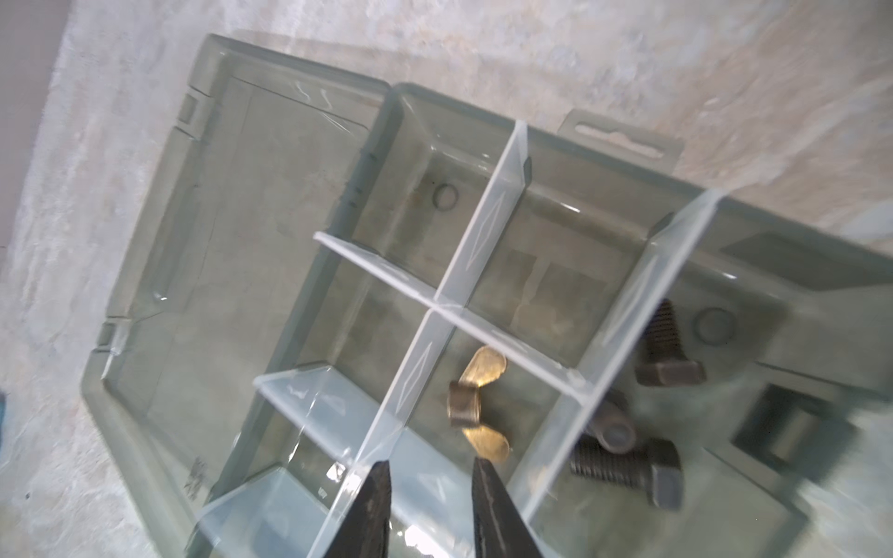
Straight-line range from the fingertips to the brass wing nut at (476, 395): 6.5 centimeters.
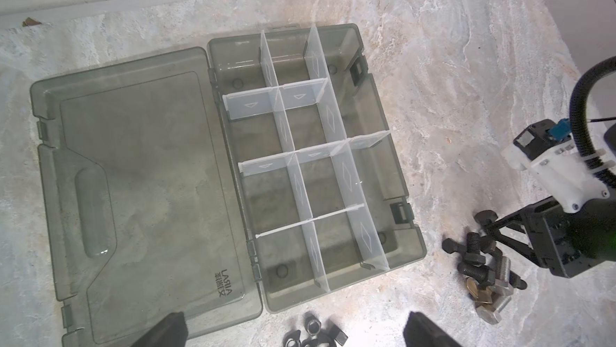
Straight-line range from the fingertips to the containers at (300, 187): 18.8 centimeters.
